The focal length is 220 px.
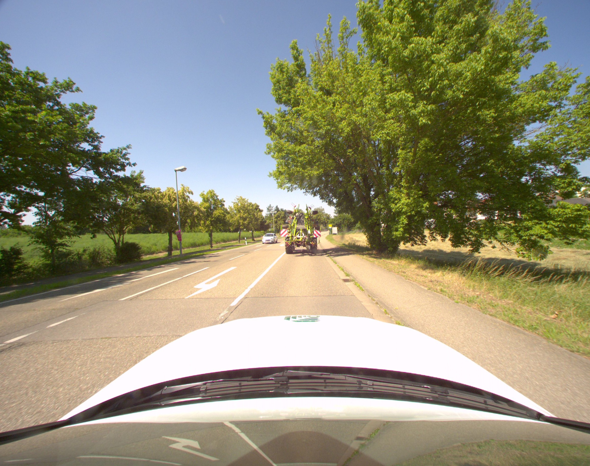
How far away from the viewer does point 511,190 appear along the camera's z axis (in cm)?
909

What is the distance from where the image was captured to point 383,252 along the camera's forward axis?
14.6m

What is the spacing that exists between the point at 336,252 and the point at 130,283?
1149 centimetres

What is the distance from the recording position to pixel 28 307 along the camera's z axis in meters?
4.97

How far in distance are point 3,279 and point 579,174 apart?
24.1 m

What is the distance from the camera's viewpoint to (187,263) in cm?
1220

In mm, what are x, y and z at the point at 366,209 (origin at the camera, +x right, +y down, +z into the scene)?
(4436, -1443, 14463)

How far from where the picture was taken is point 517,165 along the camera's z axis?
8.23m

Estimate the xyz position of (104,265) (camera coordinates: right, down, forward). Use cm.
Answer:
(-1359, 232, 1542)

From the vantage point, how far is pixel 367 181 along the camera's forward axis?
665 inches

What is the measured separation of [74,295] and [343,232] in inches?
2614

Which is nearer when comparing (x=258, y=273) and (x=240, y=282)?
(x=240, y=282)

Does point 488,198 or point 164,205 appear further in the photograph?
point 164,205

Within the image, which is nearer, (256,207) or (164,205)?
(164,205)

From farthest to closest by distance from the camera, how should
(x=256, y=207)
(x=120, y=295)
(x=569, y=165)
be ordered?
(x=256, y=207) > (x=569, y=165) > (x=120, y=295)

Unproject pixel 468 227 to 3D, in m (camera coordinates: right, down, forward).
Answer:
(7.36, -0.17, 9.59)

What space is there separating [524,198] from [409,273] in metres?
7.19

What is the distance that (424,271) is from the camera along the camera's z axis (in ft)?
27.8

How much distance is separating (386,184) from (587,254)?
21357mm

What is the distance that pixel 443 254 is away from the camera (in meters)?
22.1

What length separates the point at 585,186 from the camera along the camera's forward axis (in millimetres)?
7631

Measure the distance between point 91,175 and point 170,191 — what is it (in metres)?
9.05

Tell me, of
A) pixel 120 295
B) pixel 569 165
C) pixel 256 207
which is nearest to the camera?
pixel 120 295
